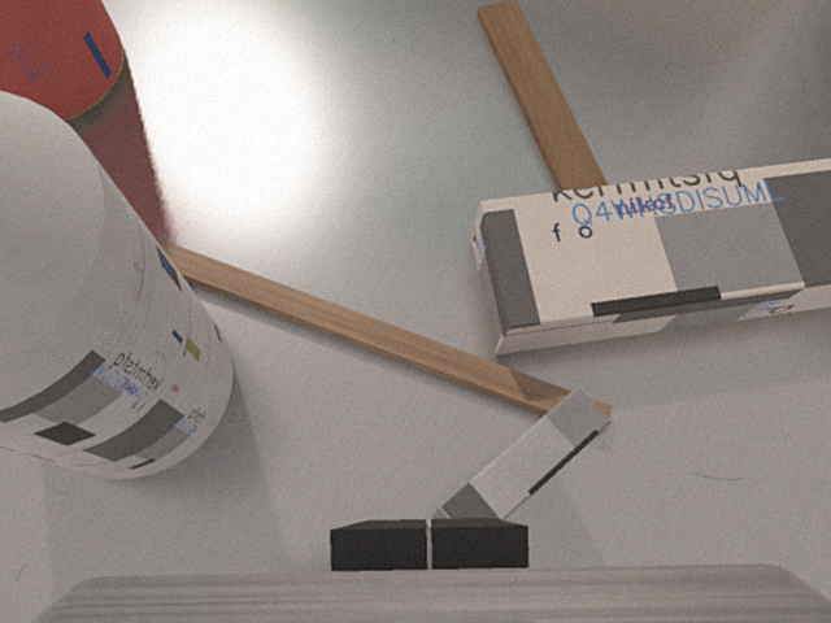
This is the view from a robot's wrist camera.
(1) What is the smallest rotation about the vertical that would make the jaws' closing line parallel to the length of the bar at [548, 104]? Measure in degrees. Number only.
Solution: 73
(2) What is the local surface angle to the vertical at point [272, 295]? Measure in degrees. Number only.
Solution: 90
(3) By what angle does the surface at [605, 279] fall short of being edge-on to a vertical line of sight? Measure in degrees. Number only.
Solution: 90
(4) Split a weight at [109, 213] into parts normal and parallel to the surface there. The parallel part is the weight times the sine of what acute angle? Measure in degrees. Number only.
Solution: 89
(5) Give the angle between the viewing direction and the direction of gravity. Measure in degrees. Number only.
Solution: 21
